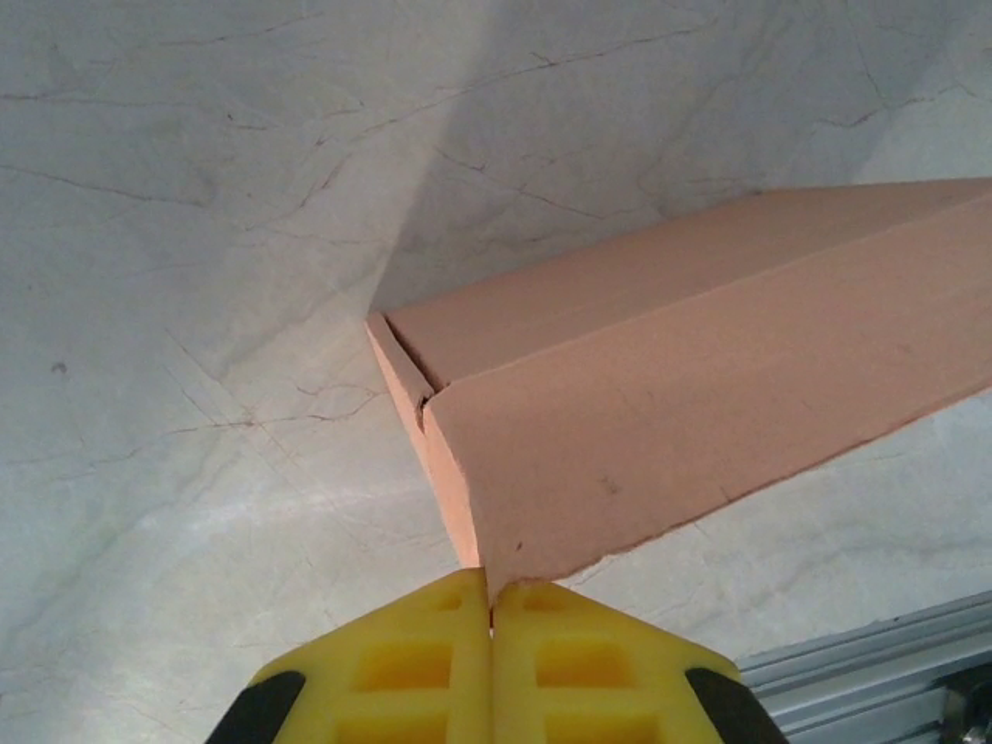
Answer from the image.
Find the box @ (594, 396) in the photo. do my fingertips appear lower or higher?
The fingertips are lower in the photo.
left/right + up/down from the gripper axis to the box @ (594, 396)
The alignment correction needed for the box @ (594, 396) in the end effector's frame is 16 millimetres right and 26 millimetres up.
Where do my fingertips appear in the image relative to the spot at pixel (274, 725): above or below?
In the image, the fingertips are above the spot at pixel (274, 725).
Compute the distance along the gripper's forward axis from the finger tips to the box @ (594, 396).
Moving straight along its axis, the tool tip reaches the level of the box @ (594, 396) after 18 millimetres.
